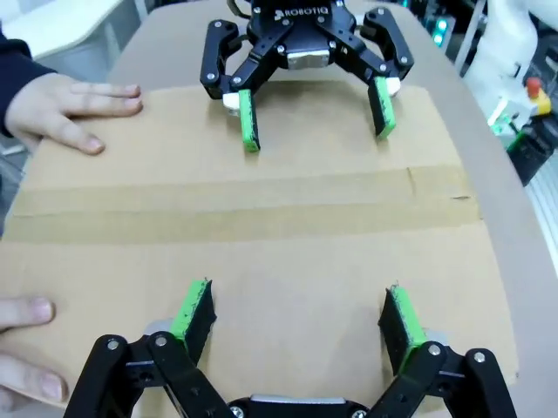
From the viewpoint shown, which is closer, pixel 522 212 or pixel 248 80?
pixel 248 80

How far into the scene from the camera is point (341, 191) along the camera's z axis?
7.55 inches

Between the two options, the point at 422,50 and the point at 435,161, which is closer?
the point at 435,161

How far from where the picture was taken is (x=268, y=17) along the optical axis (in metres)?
0.20

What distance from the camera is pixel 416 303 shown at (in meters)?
0.15

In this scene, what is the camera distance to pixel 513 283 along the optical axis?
25.4 centimetres

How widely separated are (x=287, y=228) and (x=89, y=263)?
123 millimetres

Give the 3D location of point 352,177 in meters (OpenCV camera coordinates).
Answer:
(0.047, -0.023, 0.197)

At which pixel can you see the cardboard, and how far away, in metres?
[288,200], 0.189 metres

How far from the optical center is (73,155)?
215 millimetres

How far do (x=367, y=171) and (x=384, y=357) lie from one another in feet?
0.38

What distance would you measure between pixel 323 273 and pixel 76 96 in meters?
0.25

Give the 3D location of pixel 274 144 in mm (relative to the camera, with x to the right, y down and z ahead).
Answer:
(-3, -47, 213)

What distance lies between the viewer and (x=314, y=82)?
25.1cm

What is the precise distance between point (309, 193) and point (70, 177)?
179 millimetres

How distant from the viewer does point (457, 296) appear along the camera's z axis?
0.15 m

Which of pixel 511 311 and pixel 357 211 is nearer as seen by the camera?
pixel 357 211

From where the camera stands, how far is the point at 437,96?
15.71 inches
